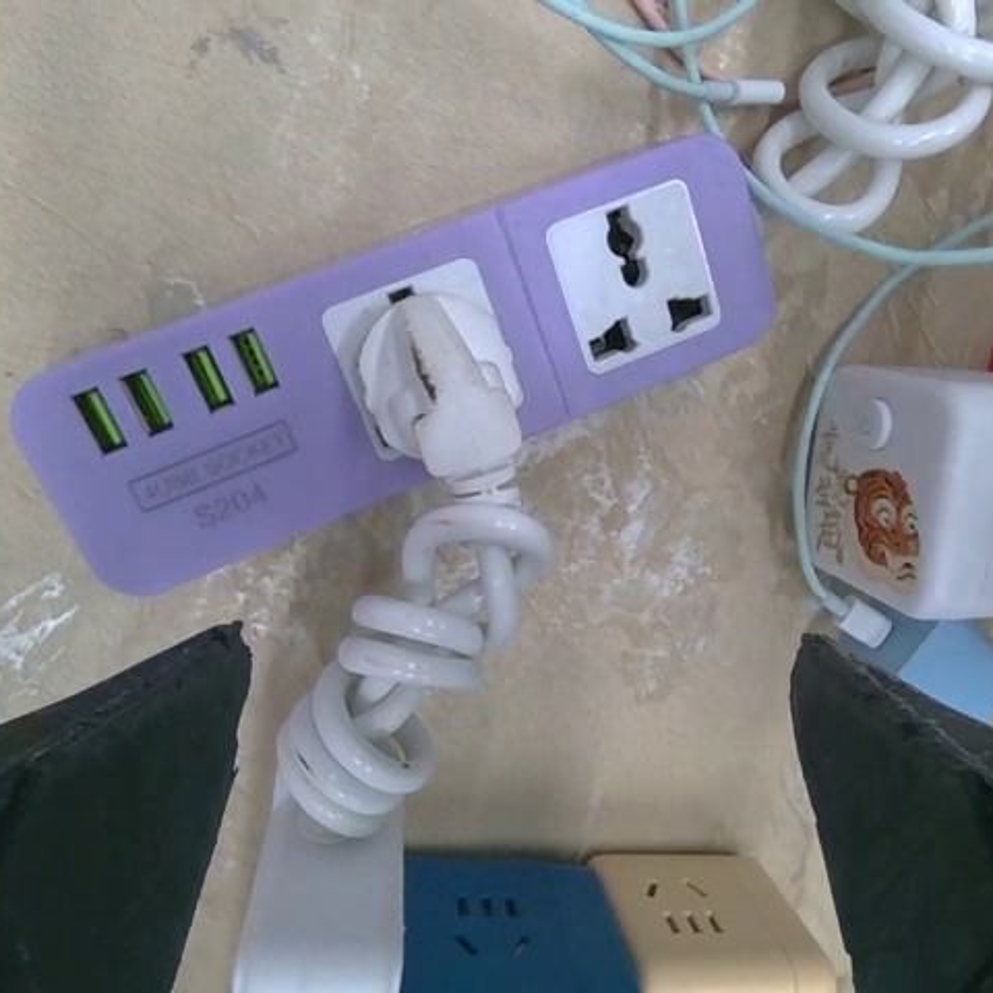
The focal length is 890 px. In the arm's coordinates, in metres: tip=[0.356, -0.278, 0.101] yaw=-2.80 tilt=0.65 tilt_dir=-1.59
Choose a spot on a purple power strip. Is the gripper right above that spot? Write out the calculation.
Purple power strip: pixel (265, 466)
Spot straight below the gripper: (488, 595)
Error right in the image ≈ -0.042 m
Error up in the image ≈ 0.023 m
Image right, in the arm's axes = (cos(yaw), sin(yaw)) = (cos(-2.80), sin(-2.80)) = (-0.942, -0.335)
Image up, in the arm's axes = (-sin(yaw), cos(yaw)) = (0.335, -0.942)
Move = error right · image right + error up · image up = -0.042 · (-0.942, -0.335) + 0.023 · (0.335, -0.942) = (0.047, -0.008) m
New position = tip + move = (0.356, -0.278) + (0.047, -0.008) = (0.403, -0.286) m
Length of the move = √(0.047² + (-0.008)²) = 0.048 m
Lined up (within 0.02 m)? 0.048 ≥ 0.02, so no
